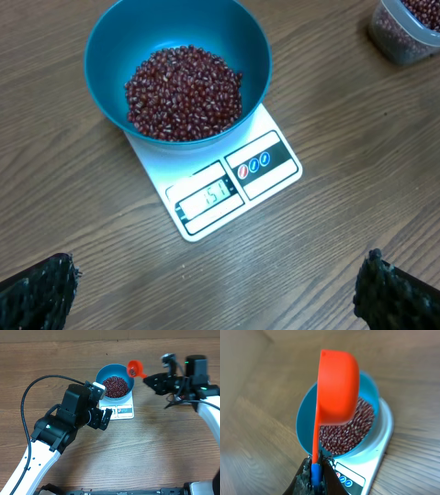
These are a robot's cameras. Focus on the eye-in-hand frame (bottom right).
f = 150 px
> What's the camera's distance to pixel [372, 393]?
0.268 m
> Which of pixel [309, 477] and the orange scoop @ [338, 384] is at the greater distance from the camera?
the orange scoop @ [338, 384]
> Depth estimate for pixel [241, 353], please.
0.788 m
